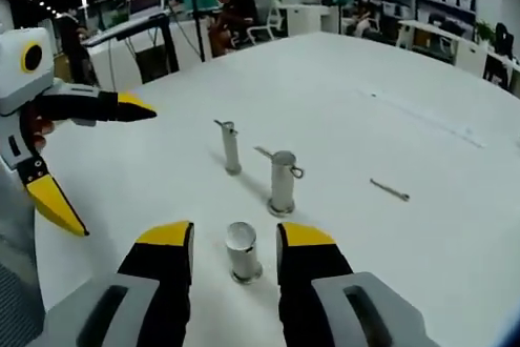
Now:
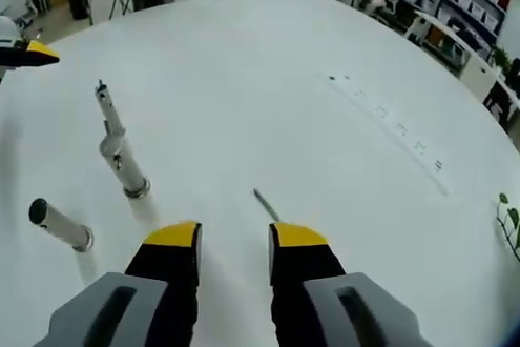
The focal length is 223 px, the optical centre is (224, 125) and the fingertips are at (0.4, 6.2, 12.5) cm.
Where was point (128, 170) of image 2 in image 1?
[281, 194]
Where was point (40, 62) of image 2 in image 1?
[132, 117]
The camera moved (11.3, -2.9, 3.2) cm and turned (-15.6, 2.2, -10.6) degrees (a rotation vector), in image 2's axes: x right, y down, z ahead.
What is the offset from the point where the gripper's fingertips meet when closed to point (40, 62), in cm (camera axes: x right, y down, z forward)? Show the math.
In image 1: (132, 117)
Lens distortion: too large to triangulate
Depth by eye: about 18.6 cm
Right of the camera: about -21.5 cm
Down from the camera: about -7.4 cm
Offset = (right, down, depth) - fingertips = (-21.5, -7.4, 18.6) - (0.4, 6.2, 12.5) = (-21.9, -13.6, 6.1) cm
If I closed now, would that point be between the fingertips? no
